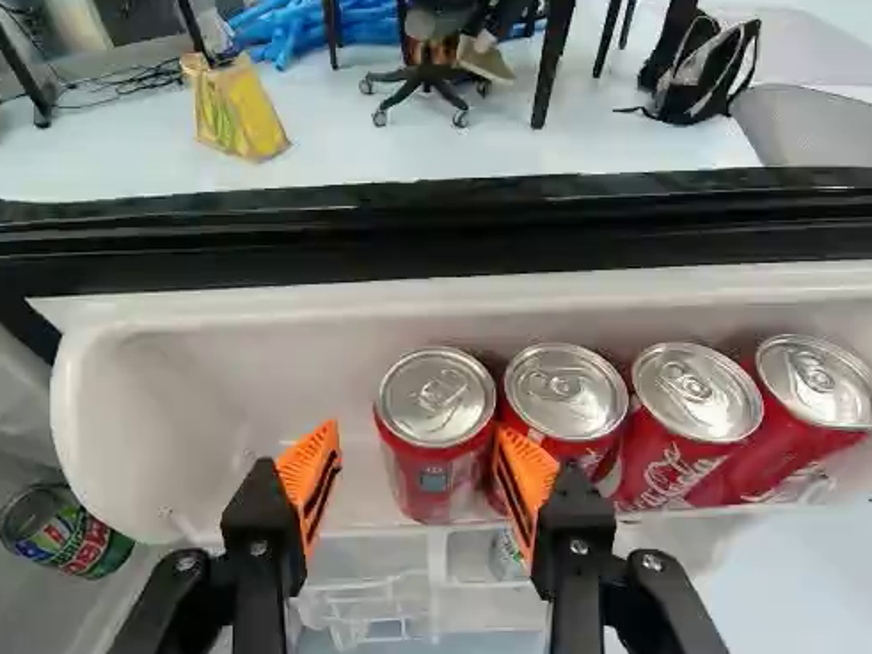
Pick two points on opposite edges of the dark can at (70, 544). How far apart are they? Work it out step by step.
True size: about 12.0 cm
Endpoints: (14, 499), (108, 575)
Apparent size = sqrt((108 - 14)^2 + (575 - 499)^2) = 121 px
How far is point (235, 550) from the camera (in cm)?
12.0
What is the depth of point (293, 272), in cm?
17.0
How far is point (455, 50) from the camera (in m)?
2.179
